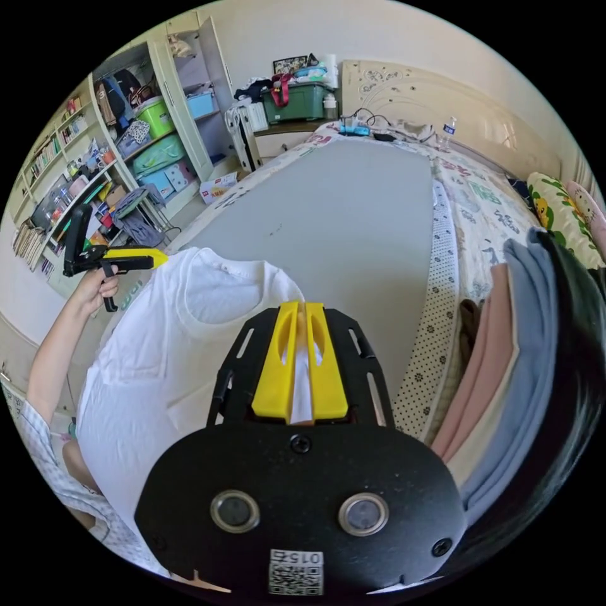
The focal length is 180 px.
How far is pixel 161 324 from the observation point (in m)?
0.33

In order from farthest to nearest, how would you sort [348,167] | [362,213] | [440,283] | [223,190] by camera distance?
[223,190] > [348,167] > [362,213] > [440,283]

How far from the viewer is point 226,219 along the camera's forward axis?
1.597 ft

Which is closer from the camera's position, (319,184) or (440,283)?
(440,283)

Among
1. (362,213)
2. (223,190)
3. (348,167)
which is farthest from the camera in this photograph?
(223,190)

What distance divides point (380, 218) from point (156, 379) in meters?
0.64

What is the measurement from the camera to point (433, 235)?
0.37m

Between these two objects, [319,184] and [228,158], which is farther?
[228,158]

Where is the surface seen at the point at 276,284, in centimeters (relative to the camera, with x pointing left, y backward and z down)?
(5.4, -31.3, -4.9)

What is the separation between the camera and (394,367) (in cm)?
25.1

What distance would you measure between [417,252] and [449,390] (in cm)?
29.3

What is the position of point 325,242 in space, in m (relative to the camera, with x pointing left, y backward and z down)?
(-0.042, -0.379, -0.153)

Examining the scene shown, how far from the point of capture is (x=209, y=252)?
15.21 inches

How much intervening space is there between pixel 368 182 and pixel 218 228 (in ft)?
1.70

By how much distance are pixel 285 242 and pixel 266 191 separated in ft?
1.04

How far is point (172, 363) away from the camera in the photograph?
28.4 cm

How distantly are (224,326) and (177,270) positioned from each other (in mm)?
241

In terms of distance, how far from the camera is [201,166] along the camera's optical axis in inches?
71.01

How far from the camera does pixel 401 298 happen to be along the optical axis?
0.989ft

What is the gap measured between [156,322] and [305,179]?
0.65m

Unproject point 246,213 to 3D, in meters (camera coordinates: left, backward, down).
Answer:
(0.183, -0.483, -0.298)

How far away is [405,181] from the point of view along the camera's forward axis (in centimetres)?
51.1

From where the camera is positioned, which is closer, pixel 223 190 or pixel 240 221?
pixel 240 221
